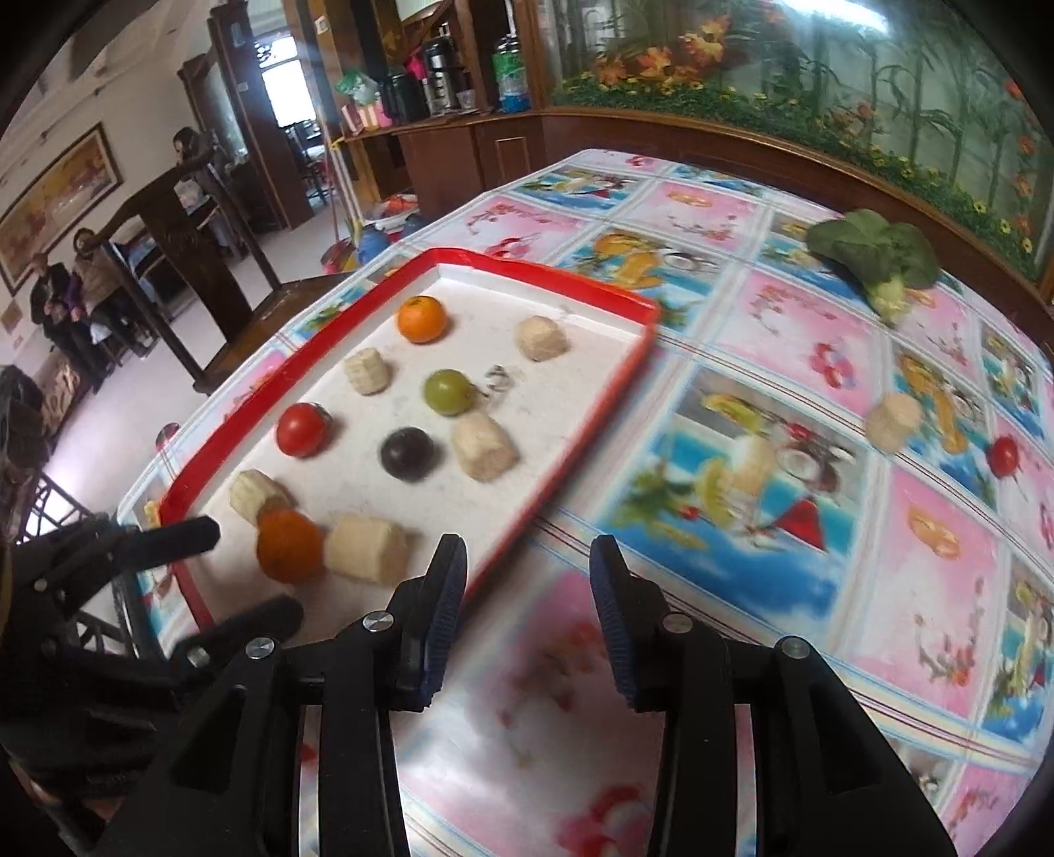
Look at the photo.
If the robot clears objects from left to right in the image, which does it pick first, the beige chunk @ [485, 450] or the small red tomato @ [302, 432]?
The small red tomato.
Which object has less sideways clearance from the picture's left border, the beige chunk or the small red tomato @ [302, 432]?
The small red tomato.
